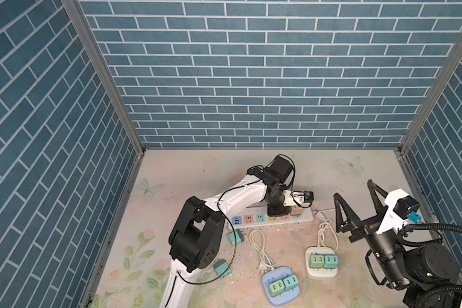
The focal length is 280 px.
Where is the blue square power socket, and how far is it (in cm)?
(290, 296), 81.3 cm
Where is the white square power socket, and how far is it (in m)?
(332, 272), 0.857 m
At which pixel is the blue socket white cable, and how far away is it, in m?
(257, 237), 0.965 m
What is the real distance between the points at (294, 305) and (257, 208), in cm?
33.5
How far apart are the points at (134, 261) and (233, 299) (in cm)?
35.3
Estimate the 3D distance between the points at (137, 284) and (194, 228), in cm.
43.3
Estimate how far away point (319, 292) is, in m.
0.850
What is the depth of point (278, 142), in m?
1.255
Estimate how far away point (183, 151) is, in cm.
124.2
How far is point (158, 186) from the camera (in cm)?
110.5
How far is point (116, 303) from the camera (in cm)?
82.6
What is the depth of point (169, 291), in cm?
61.0
